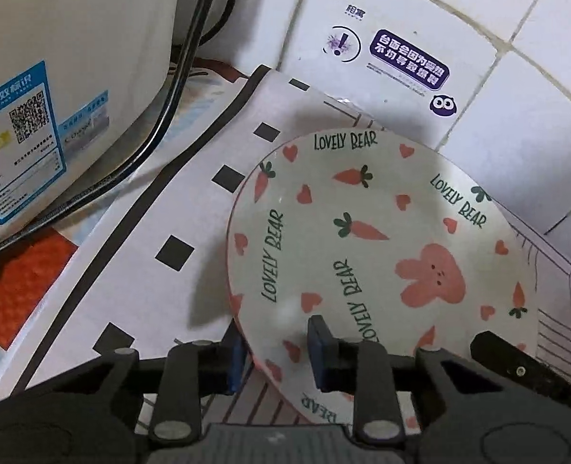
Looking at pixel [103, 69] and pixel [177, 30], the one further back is pixel [177, 30].
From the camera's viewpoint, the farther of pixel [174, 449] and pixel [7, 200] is pixel [7, 200].
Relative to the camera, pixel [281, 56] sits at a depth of two hundred sixty-eight millimetres.
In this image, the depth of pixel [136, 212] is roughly one hundred eighty-five millimetres.
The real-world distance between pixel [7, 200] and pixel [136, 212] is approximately seventy-six millimetres.
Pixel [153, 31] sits one hundred forty-four millimetres from the camera.
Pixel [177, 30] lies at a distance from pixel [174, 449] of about two hundred eighty-three millimetres.
